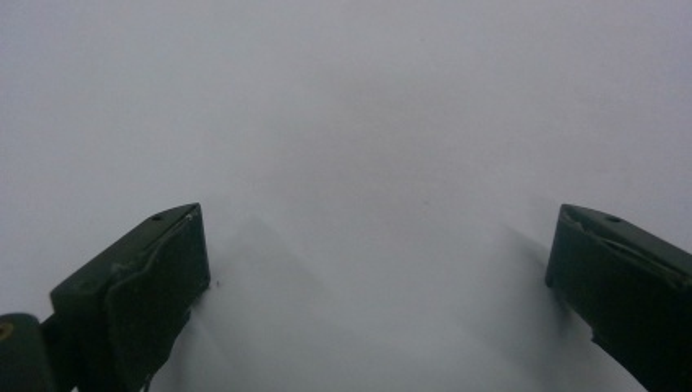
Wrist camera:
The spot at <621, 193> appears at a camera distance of 114 millimeters.
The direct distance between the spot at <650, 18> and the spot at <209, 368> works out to 206 millimeters.
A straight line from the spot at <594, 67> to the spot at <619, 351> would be 114 millimeters long.
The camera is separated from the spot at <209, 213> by 113 millimeters.
